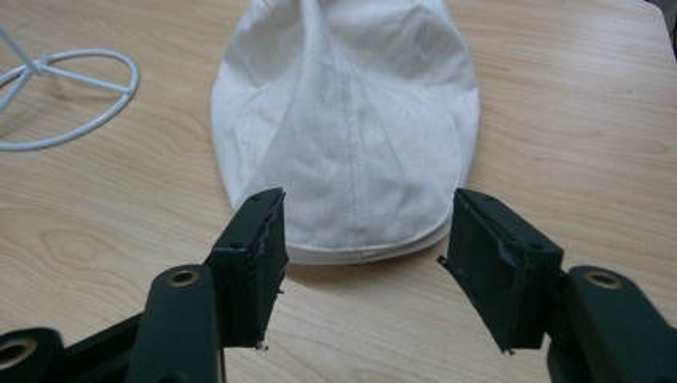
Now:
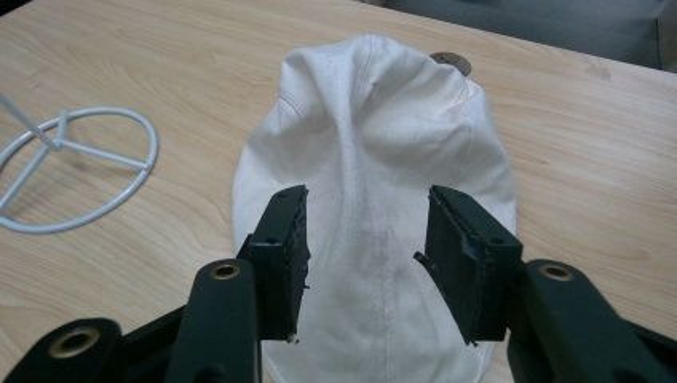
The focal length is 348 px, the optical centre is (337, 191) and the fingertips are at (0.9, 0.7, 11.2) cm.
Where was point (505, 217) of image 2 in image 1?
[469, 105]
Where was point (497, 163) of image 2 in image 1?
[457, 51]
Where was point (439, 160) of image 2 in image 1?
[401, 42]
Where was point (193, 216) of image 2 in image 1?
[175, 128]
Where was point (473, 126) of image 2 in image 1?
[430, 8]
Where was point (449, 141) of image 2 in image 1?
[408, 21]
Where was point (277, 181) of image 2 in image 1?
[252, 86]
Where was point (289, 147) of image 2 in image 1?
[262, 44]
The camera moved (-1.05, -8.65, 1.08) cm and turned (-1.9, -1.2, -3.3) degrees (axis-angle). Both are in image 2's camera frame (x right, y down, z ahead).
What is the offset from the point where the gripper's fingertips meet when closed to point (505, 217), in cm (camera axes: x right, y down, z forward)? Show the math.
In image 1: (469, 105)
Lens distortion: small
Corrected for the turn = (469, 105) rotated by (1.9, 1.2, 3.3) degrees = (484, 100)
Shift in y = 100 − 217 = -117 px
Pixels from centre = 100 − 191 = -91 px
Depth = (focal length × move down − pixels from centre × move ahead) / shift = (348 × (-8.65) − (-91) × 1.08) / (-117) = (-3010.2 − (-98.28)) / (-117) = -2911.92 / (-117) = 24.9 cm
Right of the camera = (x − centre x) × depth / focal length = (505 − 337) × 24.9 / 348 = 12.0 cm
Down from the camera = (y − centre y) × depth / focal length = (217 − 191) × 24.9 / 348 = 1.9 cm
Offset = (right, down, depth) − fingertips = (12.0, 1.9, 24.9) − (0.9, 0.7, 11.2) = (11.1, 1.2, 13.7) cm
Between the fingers? no
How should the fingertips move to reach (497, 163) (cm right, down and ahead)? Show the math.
In image 1: (457, 51)
Lens distortion: small
Corrected for the turn = (457, 51) rotated by (1.9, 1.2, 3.3) degrees = (475, 44)
Shift in y = 44 − 163 = -119 px
Pixels from centre = 44 − 191 = -147 px
Depth = (focal length × move down − pixels from centre × move ahead) / shift = (348 × (-8.65) − (-147) × 1.08) / (-119) = (-3010.2 − (-158.76)) / (-119) = -2851.44 / (-119) = 24.0 cm
Right of the camera = (x − centre x) × depth / focal length = (497 − 337) × 24.0 / 348 = 11.0 cm
Down from the camera = (y − centre y) × depth / focal length = (163 − 191) × 24.0 / 348 = -1.9 cm
Offset = (right, down, depth) − fingertips = (11.0, -1.9, 24.0) − (0.9, 0.7, 11.2) = (10.1, -2.6, 12.8) cm
Between the fingers? no
